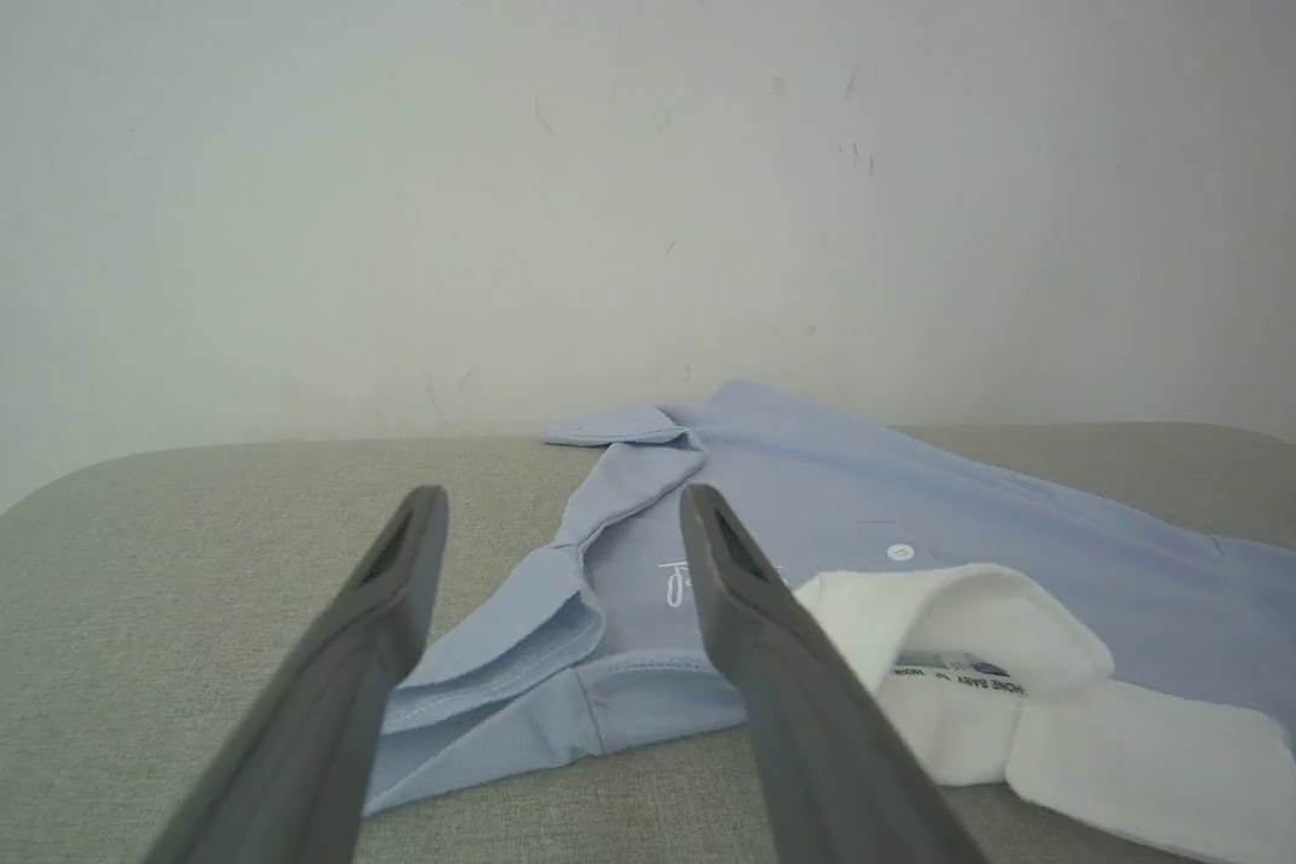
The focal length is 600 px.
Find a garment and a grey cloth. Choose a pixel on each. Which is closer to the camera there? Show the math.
Garment: pixel (979, 661), depth ≈ 21.0 cm
Grey cloth: pixel (36, 697), depth ≈ 24.3 cm
Compare the depths: 21.0 < 24.3
Closer to the camera: garment
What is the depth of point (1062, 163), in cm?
54.2
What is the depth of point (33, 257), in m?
0.518
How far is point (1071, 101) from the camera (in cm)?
51.6
